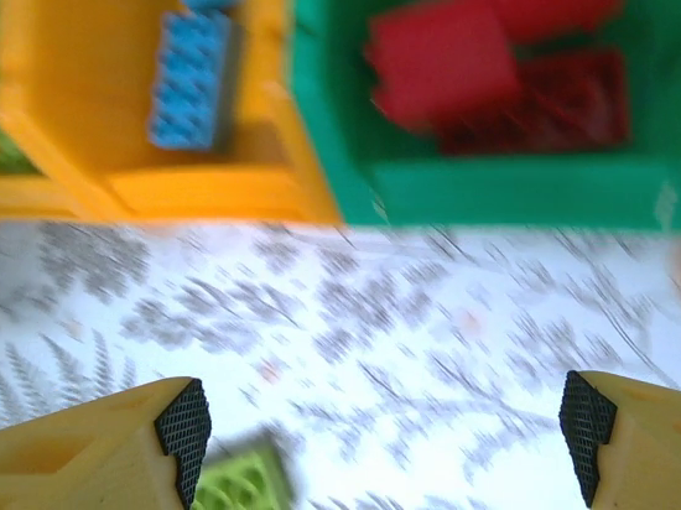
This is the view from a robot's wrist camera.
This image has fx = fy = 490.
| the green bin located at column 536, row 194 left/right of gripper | right |
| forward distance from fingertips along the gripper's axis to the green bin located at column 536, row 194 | 6.9 centimeters |
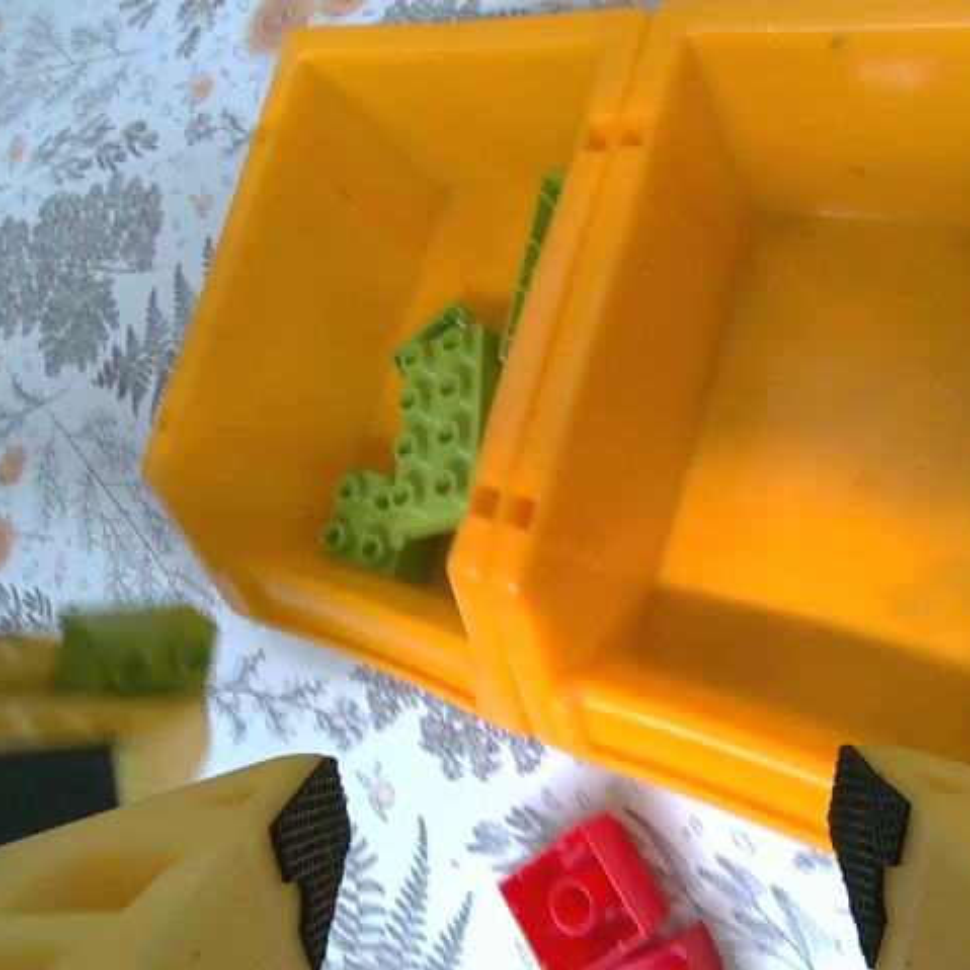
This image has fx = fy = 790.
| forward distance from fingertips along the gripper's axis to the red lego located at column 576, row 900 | 7.2 centimeters |
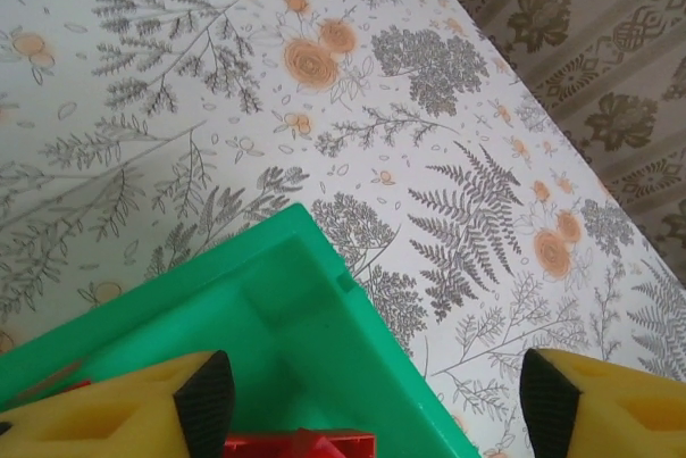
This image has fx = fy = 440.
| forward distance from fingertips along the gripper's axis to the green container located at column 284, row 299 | 8.2 centimeters |
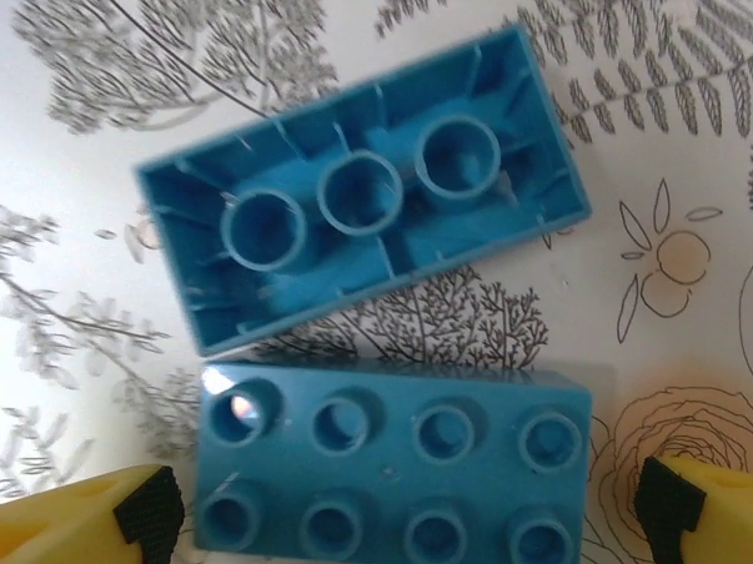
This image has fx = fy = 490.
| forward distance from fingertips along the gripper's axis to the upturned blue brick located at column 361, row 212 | 2.0 centimeters |
